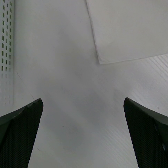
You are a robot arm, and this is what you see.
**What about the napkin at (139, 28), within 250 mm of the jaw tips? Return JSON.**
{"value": true}

